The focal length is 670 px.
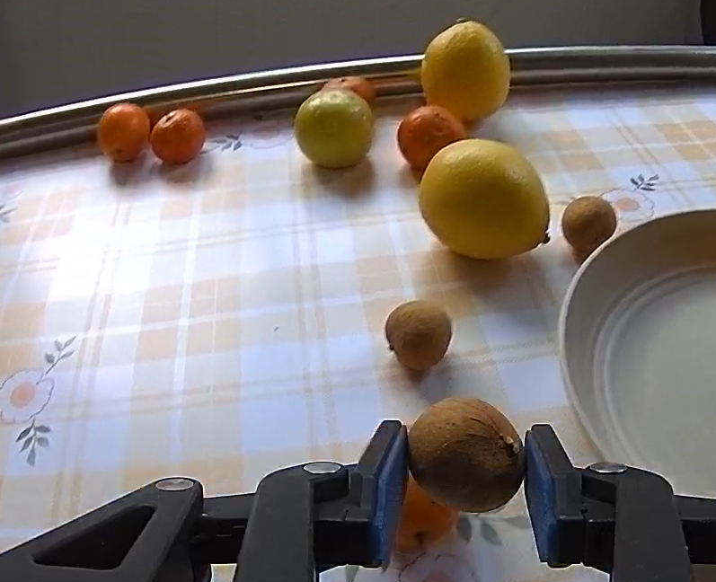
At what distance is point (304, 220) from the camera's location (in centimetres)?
35.6

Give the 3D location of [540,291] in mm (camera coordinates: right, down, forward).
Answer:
(84, 0, 303)

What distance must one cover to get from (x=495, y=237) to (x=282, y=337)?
0.342ft

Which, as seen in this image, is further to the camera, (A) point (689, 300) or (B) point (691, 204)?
(B) point (691, 204)

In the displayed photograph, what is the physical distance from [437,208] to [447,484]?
0.590ft

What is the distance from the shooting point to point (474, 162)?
0.293 m

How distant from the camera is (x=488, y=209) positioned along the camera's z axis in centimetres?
29.1

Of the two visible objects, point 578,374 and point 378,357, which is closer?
point 578,374

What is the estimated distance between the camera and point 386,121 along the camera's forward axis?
1.404 feet

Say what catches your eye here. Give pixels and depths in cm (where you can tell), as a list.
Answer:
- desk (115, 318): 31.1 cm
- greenish citrus (334, 127): 36.9 cm
- tangerine (350, 86)
- orange (423, 517)
- metal pole (655, 65): 45.1 cm

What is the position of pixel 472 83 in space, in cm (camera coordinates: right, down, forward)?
(6.7, -12.7, 39.3)

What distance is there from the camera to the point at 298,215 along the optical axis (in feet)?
1.181

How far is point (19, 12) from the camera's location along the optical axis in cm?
126.7

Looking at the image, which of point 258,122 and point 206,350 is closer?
point 206,350

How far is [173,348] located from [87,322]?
0.053 meters

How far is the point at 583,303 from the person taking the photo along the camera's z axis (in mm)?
265

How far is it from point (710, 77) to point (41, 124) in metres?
0.505

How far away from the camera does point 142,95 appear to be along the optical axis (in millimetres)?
435
